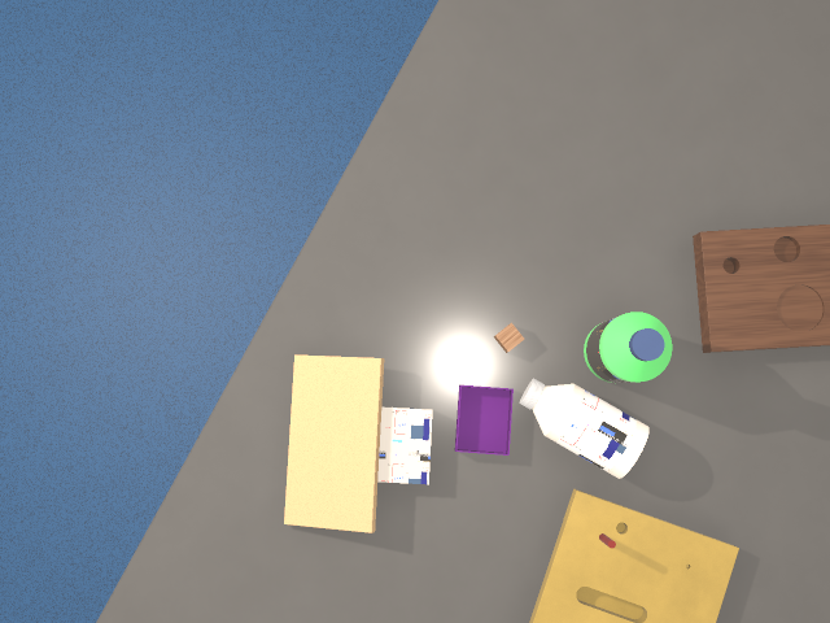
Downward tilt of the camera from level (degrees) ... 85
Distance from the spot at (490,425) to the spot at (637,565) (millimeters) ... 207
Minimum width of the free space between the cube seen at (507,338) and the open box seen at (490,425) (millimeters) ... 38
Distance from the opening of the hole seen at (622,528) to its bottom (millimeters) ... 13
